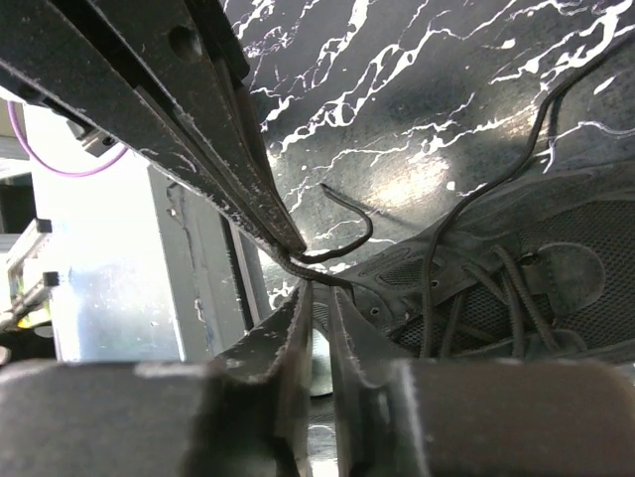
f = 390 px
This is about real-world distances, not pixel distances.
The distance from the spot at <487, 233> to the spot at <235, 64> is 13 cm.
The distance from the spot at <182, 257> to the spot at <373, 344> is 41 cm.
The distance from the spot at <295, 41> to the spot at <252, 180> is 27 cm.
